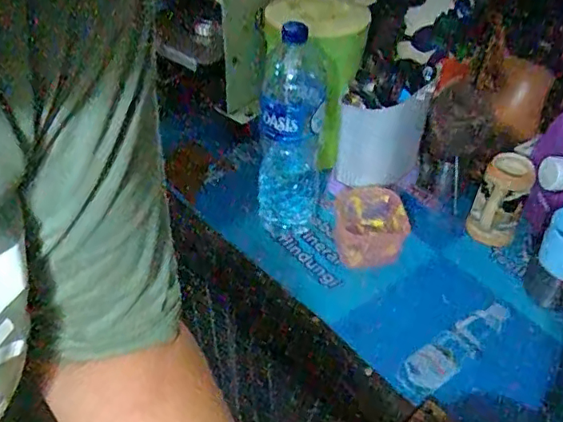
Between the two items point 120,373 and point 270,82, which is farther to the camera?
point 270,82

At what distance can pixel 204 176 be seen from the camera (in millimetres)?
890

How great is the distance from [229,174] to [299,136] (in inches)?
6.17

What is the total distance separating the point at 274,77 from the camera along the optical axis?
28.05 inches

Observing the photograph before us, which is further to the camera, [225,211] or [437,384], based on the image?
[225,211]

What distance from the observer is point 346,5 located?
0.889 m

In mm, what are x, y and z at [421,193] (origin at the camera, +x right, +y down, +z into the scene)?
(246, -32, 992)

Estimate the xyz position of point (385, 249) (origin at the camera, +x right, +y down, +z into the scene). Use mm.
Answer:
(152, 57, 819)

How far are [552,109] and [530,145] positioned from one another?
78 millimetres

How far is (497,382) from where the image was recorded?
668mm

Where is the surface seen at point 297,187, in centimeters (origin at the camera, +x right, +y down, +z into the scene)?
(2.2, -3.4, 80.2)

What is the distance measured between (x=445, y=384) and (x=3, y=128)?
60.9 cm

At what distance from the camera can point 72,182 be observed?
0.856 feet

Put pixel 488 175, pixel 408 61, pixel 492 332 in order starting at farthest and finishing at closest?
pixel 408 61 > pixel 488 175 > pixel 492 332

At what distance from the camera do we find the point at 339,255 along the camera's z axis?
0.816 metres

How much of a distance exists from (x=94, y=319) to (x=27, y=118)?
14.7 cm

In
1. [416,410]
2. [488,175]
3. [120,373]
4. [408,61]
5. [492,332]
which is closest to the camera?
[120,373]

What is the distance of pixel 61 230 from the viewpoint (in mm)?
274

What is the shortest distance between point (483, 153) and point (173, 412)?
74.4cm

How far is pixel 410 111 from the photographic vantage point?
928 mm

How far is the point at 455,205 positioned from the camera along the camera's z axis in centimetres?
92.2

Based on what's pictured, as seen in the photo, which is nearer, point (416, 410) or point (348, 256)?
point (416, 410)
